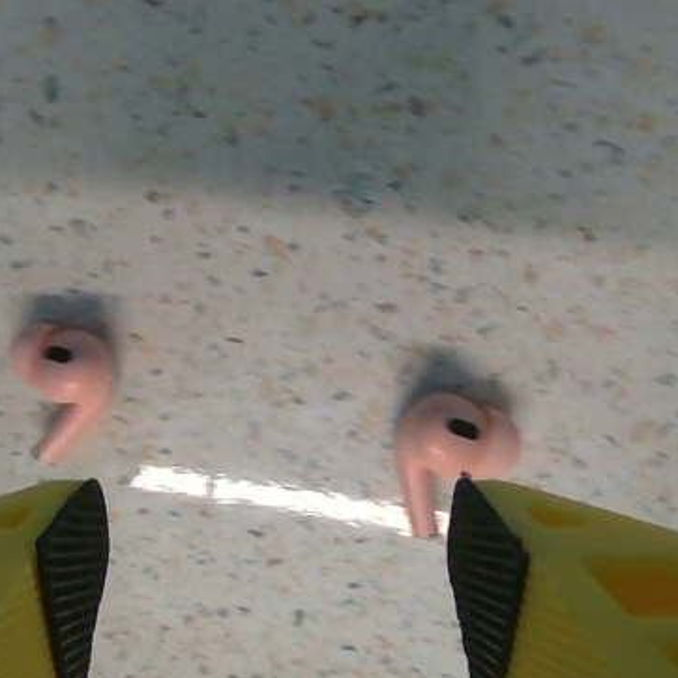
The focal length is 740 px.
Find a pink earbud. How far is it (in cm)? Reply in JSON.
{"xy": [452, 435], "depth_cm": 13.1}
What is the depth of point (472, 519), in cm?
8.3
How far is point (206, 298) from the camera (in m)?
0.149
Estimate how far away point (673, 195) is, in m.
0.130
